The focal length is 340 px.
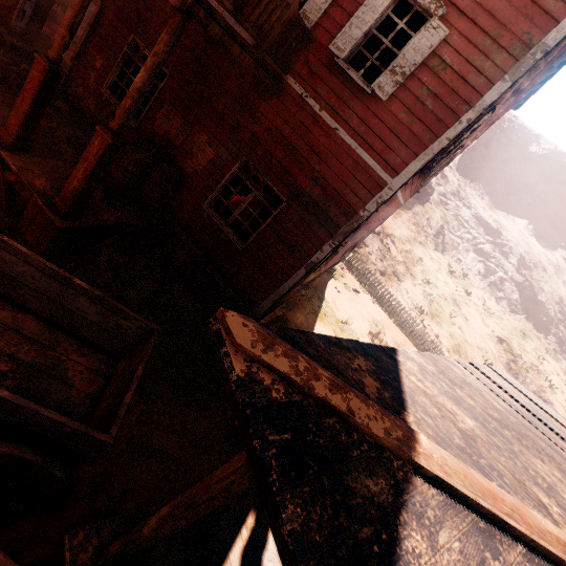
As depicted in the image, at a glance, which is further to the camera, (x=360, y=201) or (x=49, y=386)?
(x=360, y=201)

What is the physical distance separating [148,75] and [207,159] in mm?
2889

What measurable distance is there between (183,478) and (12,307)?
3421 millimetres

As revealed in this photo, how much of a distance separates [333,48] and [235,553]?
7.84 m

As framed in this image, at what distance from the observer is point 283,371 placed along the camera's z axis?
5.97 ft

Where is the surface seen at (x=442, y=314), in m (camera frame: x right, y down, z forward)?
(11.46, 2.24, 24.68)

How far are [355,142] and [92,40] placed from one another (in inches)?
276

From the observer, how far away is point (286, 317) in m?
8.91

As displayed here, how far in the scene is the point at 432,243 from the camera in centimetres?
3480

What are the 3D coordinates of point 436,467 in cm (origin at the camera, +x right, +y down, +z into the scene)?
(86, 103, 196)

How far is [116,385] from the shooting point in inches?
156

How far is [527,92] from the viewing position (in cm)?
1242

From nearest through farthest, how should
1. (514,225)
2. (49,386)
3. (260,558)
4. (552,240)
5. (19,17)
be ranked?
(49,386), (260,558), (19,17), (514,225), (552,240)

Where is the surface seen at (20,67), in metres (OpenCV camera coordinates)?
(-6.28, -5.16, 7.59)

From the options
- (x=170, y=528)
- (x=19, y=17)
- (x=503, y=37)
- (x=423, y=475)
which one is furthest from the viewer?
(x=19, y=17)

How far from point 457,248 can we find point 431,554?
40.0m

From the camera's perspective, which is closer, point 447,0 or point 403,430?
point 403,430

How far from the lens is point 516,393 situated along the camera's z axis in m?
6.95

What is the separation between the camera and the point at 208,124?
7.22m

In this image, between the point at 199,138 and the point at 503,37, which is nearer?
the point at 503,37

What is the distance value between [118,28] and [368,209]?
721cm

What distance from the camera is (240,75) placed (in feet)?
22.2

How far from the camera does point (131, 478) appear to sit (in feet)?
15.2
